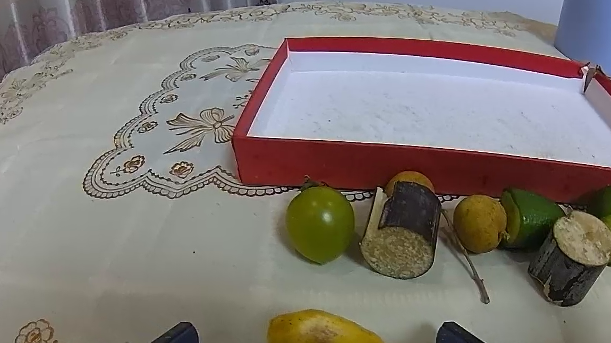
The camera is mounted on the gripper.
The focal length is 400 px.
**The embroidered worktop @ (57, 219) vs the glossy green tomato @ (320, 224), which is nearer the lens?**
glossy green tomato

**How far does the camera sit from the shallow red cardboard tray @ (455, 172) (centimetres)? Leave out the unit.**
20.9

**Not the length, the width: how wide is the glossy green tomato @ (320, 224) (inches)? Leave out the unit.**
1.3

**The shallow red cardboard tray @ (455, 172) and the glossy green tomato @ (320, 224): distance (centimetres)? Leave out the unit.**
8.5

